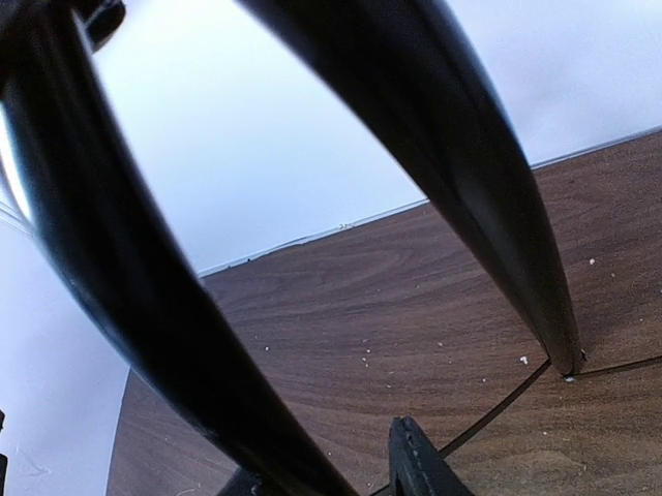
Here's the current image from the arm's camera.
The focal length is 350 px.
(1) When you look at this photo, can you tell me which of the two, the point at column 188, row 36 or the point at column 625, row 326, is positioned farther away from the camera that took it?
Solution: Of the two, the point at column 188, row 36 and the point at column 625, row 326, the farther is the point at column 188, row 36.
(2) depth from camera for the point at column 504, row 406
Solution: From the lens, the point at column 504, row 406 is about 205 mm away.
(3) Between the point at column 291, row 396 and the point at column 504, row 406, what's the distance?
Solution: A string stretched from the point at column 291, row 396 to the point at column 504, row 406 would measure 211 mm.
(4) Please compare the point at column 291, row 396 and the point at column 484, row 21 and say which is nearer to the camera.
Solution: For the point at column 291, row 396 versus the point at column 484, row 21, closer to the camera is the point at column 484, row 21.
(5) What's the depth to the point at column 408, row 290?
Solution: The range from the camera to the point at column 408, row 290 is 305 mm.
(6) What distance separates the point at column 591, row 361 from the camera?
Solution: The range from the camera to the point at column 591, row 361 is 179 mm.
